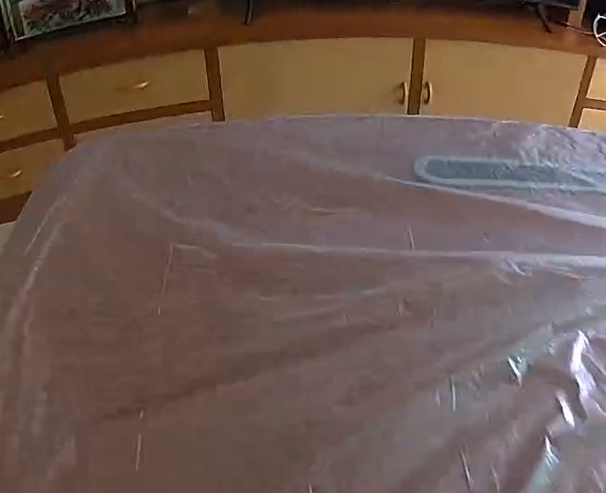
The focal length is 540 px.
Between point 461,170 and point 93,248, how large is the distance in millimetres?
188

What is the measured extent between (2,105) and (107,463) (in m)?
1.61

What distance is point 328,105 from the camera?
5.217ft

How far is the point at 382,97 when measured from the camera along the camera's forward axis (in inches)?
62.54

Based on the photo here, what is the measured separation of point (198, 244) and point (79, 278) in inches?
2.13

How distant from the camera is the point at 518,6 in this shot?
1689 millimetres

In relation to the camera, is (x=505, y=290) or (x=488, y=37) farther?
(x=488, y=37)

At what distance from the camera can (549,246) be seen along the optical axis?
0.23 meters

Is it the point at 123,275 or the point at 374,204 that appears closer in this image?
the point at 123,275

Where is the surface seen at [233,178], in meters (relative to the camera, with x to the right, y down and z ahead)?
(-0.035, -0.035, 0.275)

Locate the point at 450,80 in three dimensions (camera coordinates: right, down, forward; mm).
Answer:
(428, -521, 1565)

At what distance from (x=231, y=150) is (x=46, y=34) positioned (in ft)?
5.33

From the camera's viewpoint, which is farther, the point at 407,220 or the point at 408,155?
the point at 408,155

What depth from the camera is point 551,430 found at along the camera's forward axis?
156mm

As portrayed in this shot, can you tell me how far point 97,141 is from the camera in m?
0.32

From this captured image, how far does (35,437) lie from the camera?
0.16m

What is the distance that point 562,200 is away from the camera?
0.26m
